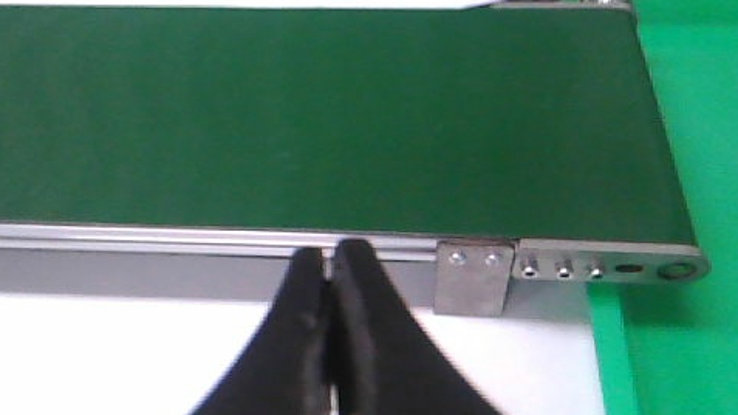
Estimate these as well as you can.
[request] Test item: indicate whether the green tray @ (734, 206) is located left or right of the gripper.
[reply] Right.
[request] How far does the TCP still need to travel forward to reach the level of the green tray @ (734, 206)? A rough figure will do.
[reply] 26 centimetres.
